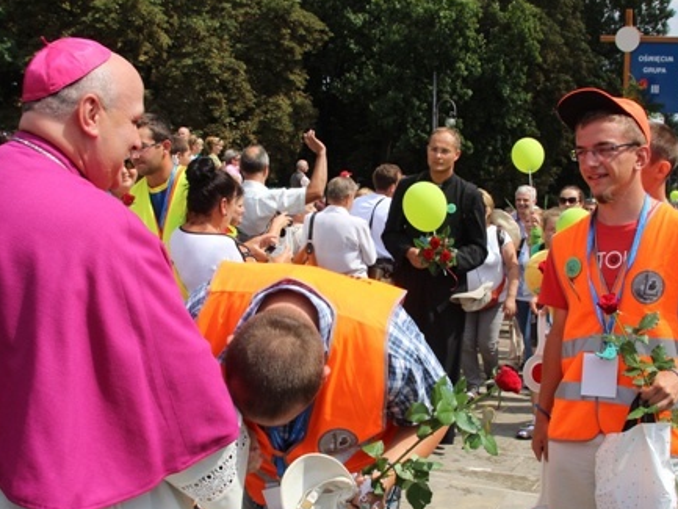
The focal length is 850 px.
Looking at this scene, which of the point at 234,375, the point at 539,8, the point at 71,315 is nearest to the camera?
the point at 71,315

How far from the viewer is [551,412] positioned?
9.85 feet

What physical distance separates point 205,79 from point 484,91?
12.9 m

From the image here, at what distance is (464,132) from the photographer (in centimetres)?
3751

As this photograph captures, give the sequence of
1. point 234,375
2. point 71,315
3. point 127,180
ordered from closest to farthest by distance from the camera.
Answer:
point 71,315
point 234,375
point 127,180

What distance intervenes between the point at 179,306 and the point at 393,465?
82cm

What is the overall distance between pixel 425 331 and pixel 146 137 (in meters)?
2.32

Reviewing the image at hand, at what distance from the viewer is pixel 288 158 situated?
114 feet

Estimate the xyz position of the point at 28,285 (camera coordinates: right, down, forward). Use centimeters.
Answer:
(-57, 6, 157)

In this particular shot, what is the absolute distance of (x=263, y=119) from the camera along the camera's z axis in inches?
1282

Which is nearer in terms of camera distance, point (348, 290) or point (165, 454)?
point (165, 454)

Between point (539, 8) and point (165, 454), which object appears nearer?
point (165, 454)

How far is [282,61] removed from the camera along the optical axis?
34333 millimetres

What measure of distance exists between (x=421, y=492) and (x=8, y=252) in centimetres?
120

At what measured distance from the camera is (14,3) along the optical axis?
97.2ft

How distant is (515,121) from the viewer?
117ft

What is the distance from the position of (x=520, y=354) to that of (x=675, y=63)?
6.36m

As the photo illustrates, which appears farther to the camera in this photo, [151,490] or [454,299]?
[454,299]

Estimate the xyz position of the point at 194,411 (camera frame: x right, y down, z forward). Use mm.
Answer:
(-284, 310, 1678)

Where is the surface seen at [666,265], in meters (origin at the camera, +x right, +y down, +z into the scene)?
(1.09, 0.04, 2.79)

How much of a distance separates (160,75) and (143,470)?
30.5 m

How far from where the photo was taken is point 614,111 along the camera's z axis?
2877 mm

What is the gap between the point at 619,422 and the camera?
8.93 feet
